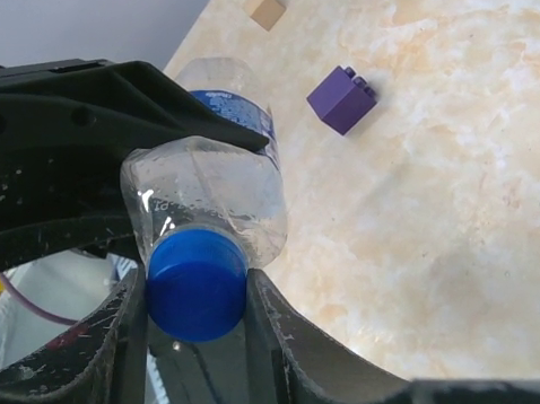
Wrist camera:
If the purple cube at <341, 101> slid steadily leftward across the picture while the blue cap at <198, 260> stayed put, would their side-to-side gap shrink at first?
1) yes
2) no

1

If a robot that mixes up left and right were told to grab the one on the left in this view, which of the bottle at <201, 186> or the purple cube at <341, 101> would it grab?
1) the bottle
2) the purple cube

2

